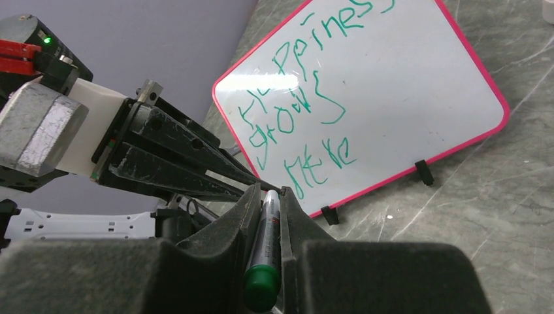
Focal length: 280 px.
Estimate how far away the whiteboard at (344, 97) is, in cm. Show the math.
Actual size ≈ 34.5 cm
Endpoints: (244, 153), (461, 33)
Size in pixels = √((461 - 244)² + (153 - 33)²) = 248 px
Distance = focal length × actual size / size in pixels = 280 × 34.5 / 248 = 39.0 cm
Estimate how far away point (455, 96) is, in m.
0.341
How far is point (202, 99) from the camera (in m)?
0.837
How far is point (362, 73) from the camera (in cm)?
38.3
